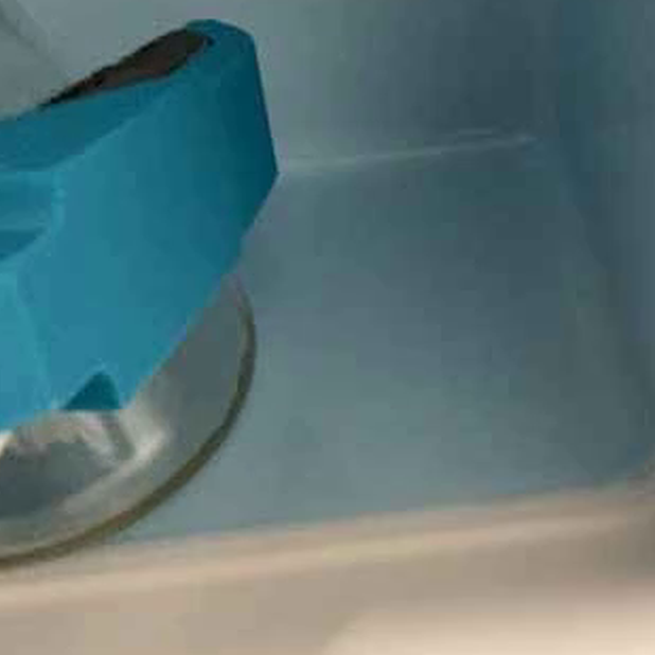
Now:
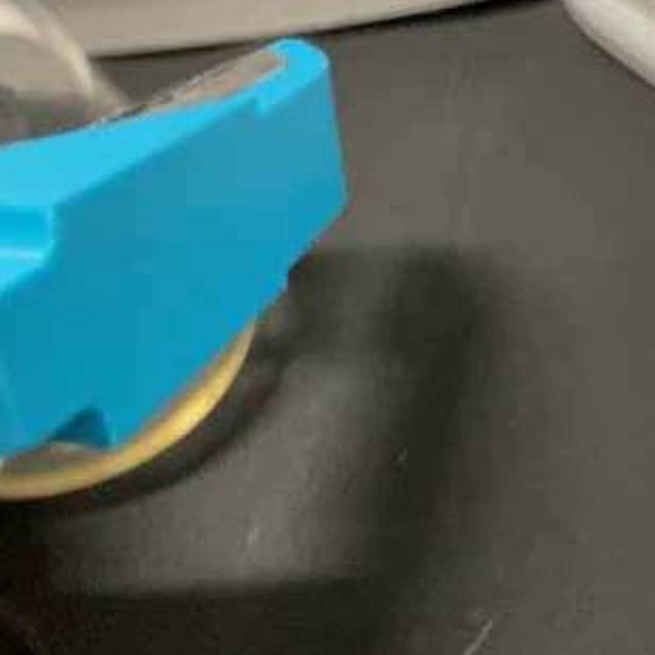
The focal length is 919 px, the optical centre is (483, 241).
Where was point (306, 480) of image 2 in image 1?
out of view
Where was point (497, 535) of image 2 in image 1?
out of view
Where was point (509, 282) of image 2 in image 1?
out of view
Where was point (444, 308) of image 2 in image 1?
out of view
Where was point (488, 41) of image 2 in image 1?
out of view
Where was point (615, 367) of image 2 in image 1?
out of view
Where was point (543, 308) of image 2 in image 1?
out of view
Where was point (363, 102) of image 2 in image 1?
out of view
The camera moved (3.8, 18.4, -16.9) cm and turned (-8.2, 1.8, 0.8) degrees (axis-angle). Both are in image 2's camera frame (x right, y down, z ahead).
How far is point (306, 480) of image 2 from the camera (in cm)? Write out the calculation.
Match in image 1: out of view, so can't triangulate
Depth ≈ 19.6 cm
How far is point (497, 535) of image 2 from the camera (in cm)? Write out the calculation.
Match in image 1: out of view, so can't triangulate
Depth ≈ 18.3 cm
